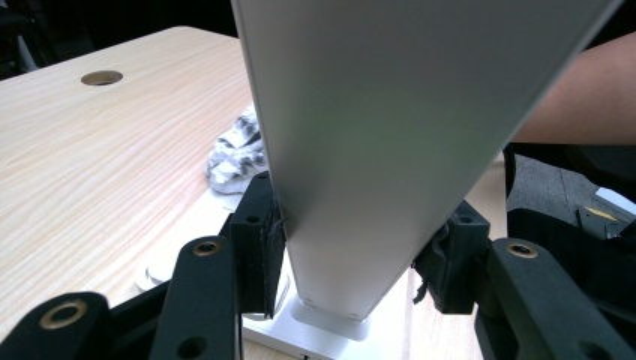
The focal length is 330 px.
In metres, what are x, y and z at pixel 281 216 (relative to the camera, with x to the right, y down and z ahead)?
(-0.011, 0.010, 0.093)

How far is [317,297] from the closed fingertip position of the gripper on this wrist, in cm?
8.5

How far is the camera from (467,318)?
221mm

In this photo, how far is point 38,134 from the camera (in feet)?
1.085

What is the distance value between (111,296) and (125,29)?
1.537m

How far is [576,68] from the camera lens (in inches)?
11.45

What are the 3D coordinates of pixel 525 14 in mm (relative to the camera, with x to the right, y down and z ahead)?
(23, -18, 35)

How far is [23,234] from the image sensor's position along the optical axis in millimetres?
238

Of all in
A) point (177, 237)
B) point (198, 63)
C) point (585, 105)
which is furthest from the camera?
point (198, 63)

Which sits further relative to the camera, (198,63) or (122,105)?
(198,63)

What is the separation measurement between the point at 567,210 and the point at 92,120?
1.732 m

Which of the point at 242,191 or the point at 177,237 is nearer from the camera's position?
the point at 177,237

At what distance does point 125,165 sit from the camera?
0.308 m

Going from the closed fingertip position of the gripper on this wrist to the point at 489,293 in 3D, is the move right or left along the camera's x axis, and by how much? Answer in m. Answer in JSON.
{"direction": "right", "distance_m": 0.030}

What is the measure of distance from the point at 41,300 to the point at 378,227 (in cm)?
23.3

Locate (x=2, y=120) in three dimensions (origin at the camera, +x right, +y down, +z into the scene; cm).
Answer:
(-33.4, -6.3, 34.2)

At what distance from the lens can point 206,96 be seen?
1.402 ft

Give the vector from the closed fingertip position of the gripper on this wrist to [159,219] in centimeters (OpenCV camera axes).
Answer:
(-13.8, 2.5, 14.9)

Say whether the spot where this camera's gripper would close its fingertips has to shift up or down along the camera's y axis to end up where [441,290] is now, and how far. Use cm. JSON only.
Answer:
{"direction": "down", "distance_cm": 2.1}

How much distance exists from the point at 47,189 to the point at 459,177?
0.335m

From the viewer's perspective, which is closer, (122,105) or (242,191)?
(242,191)

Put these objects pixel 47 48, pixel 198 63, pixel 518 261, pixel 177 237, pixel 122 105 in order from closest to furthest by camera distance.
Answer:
pixel 518 261 < pixel 177 237 < pixel 122 105 < pixel 198 63 < pixel 47 48

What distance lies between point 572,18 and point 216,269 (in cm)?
6.6

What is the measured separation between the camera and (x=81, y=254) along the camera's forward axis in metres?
0.231

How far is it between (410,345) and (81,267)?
0.741 feet

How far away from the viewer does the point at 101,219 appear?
0.256 m

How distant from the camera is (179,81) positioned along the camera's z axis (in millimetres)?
451
